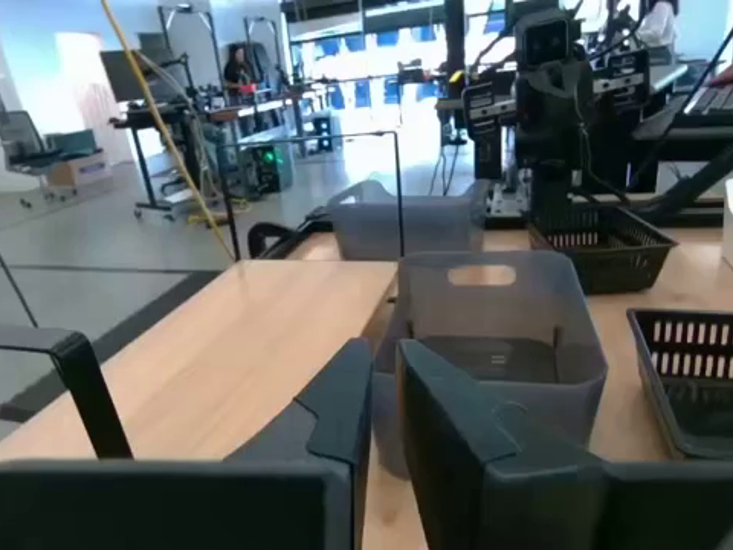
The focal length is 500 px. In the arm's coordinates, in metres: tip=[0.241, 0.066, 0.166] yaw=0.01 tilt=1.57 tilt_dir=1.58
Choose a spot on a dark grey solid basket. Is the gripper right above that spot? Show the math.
Dark grey solid basket: pixel (490, 306)
Going straight down, the gripper lands: below the picture
Error right in the picture ≈ 0.111 m
Error up in the picture ≈ 0.313 m
Picture right, in the arm's axes = (cos(yaw), sin(yaw)) = (cos(0.01), sin(0.01)) = (1.000, 0.010)
Picture up, in the arm's axes = (-sin(yaw), cos(yaw)) = (-0.010, 1.000)
Move = error right × picture right + error up × picture up = 0.111 × (1.000, 0.010) + 0.313 × (-0.010, 1.000) = (0.108, 0.314) m
Goal = tip + move = (0.241, 0.066) + (0.108, 0.314) = (0.349, 0.380) m
Distance to move = √(0.108² + 0.314²) = 0.332 m
Lined up (within 0.02 m)? 0.332 ≥ 0.02, so no
